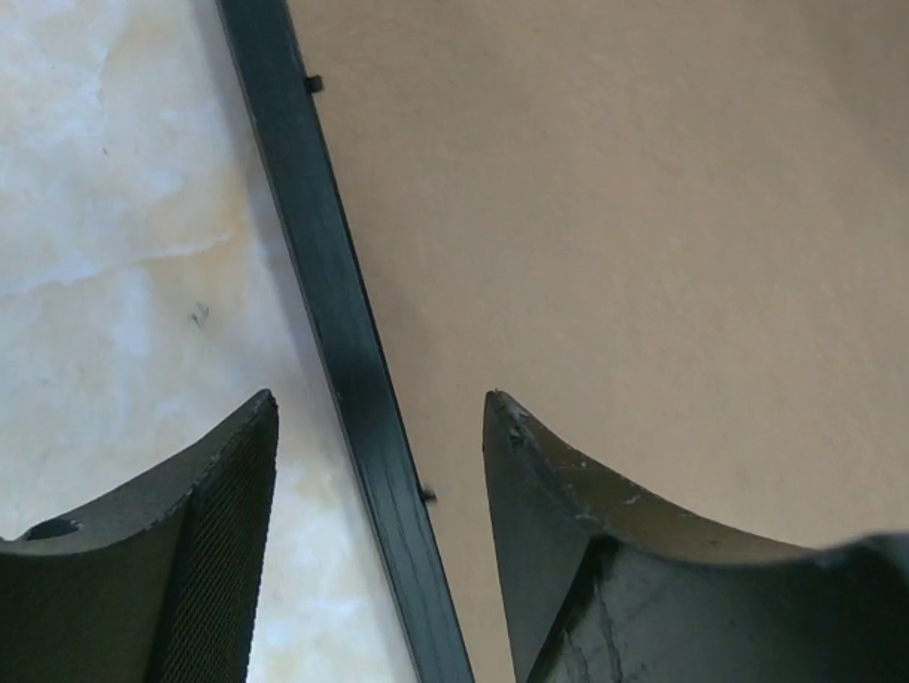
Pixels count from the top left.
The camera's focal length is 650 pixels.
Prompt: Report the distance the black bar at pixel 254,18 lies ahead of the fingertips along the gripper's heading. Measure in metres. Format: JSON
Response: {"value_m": 0.087}

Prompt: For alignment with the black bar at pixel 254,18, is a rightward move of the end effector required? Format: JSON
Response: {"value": false}

